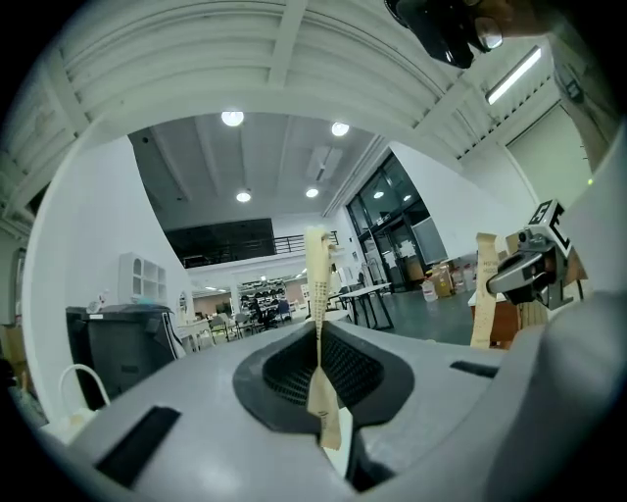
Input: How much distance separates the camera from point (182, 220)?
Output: About 546.9 centimeters.
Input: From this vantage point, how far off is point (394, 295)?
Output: Point (394, 295) sits about 493.6 centimeters away.
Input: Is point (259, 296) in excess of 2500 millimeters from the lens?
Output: Yes.
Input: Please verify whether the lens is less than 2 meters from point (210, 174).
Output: No.
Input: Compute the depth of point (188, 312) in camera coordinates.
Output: It's roughly 297.8 centimeters from the lens.
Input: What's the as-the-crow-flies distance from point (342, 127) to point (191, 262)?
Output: Best guess: 843.9 centimeters.
